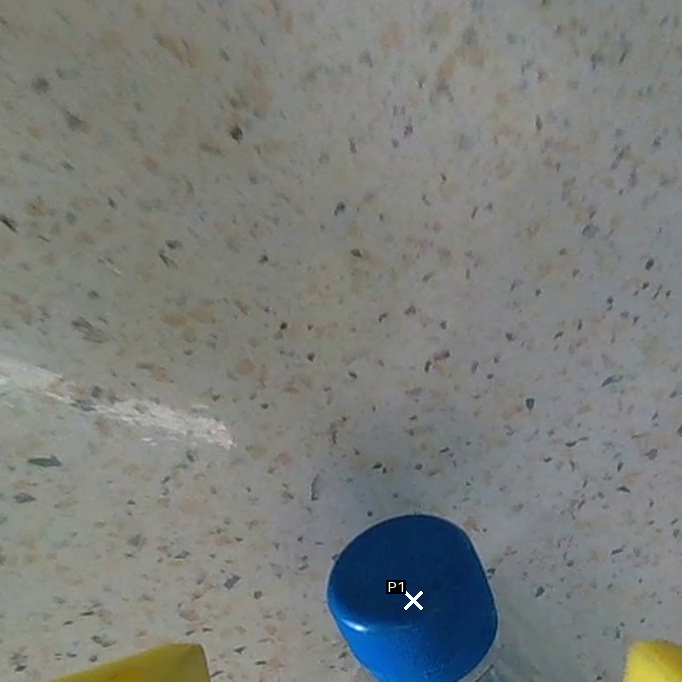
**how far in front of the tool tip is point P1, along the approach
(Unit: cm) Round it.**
Roughly 3 cm.

